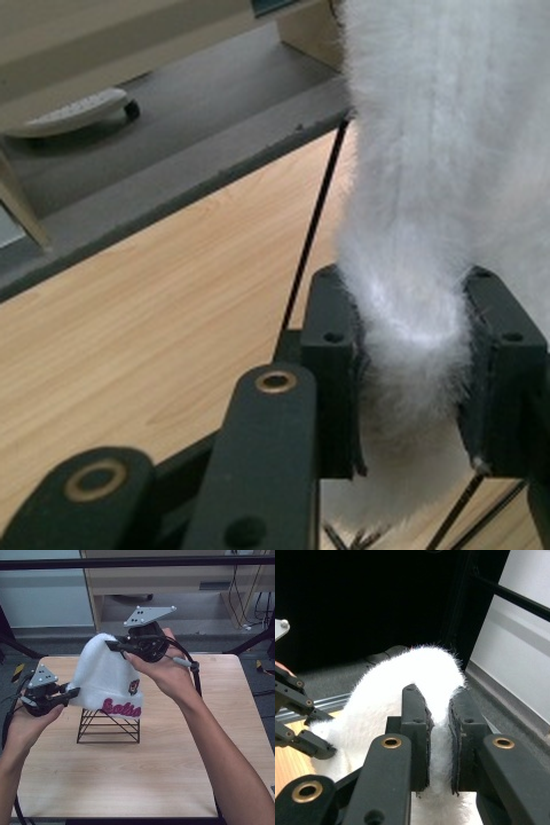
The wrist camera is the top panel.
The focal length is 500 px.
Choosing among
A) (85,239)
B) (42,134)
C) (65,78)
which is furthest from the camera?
(42,134)

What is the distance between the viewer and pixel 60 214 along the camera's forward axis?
5.058 ft

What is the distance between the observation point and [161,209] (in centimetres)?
145.7

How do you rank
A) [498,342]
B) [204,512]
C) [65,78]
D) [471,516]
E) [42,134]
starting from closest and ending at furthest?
[204,512] < [498,342] < [471,516] < [65,78] < [42,134]

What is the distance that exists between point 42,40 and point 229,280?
1058 mm

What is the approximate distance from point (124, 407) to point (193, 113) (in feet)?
5.20

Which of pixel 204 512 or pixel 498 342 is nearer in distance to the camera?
pixel 204 512

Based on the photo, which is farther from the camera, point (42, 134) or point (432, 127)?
point (42, 134)

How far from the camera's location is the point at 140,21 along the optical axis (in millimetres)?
1267

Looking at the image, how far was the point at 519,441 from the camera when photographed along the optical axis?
0.07 metres

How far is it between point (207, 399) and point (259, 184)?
222 mm

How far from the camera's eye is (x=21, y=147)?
1842 millimetres

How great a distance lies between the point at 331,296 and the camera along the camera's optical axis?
9.0 centimetres

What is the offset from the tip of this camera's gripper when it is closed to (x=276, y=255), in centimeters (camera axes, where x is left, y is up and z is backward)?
(2.4, 2.3, -30.1)

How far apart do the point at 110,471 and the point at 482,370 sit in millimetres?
56

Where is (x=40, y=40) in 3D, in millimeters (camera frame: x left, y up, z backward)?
(514, 522, -1186)

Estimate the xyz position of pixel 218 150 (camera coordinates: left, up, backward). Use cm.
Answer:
(17.0, 39.2, -160.5)

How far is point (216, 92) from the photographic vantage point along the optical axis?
1854 millimetres

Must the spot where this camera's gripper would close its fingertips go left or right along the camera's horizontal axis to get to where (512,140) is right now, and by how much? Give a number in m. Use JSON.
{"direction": "right", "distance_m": 0.019}

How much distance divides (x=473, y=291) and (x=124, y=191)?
1.56 m

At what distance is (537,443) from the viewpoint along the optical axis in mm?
69

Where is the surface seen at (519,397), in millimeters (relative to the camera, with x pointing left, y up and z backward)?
(-38, -19, -73)

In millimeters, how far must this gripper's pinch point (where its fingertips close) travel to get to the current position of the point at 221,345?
265

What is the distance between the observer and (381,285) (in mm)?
91

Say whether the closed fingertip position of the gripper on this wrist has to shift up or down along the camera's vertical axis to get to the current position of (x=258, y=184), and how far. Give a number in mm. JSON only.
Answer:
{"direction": "up", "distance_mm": 93}

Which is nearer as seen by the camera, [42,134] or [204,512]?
[204,512]
